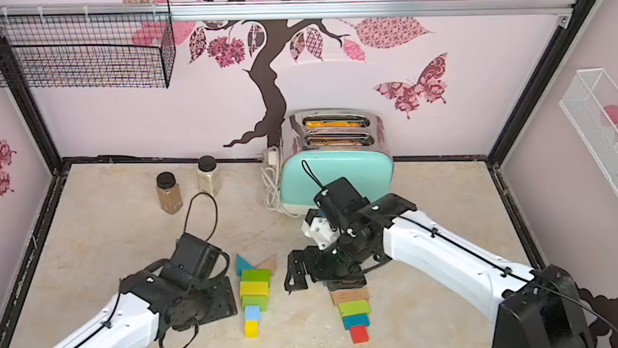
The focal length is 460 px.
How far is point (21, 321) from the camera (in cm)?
96.6
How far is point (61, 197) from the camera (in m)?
1.178
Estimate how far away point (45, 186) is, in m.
1.243
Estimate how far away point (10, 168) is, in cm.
106.4
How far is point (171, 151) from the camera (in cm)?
128.4
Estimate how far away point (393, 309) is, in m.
0.961
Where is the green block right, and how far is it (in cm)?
(345, 307), 96.0 cm
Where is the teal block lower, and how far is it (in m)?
(350, 321), 0.943 m
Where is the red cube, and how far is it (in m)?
(359, 334), 0.927 m
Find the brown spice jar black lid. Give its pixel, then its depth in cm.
(171, 203), 109.6 cm
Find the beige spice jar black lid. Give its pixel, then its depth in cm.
(208, 171), 109.6 cm
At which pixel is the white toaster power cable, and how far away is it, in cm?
(272, 193), 108.1 cm
